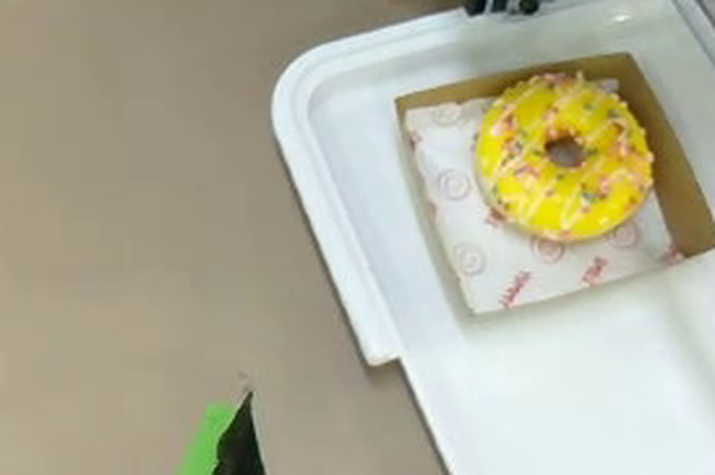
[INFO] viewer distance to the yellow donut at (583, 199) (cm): 48.4
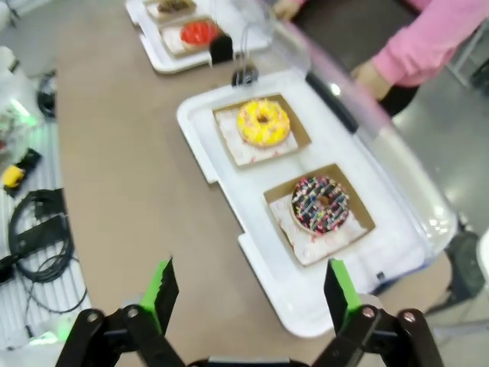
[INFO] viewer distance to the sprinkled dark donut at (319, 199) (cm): 41.3
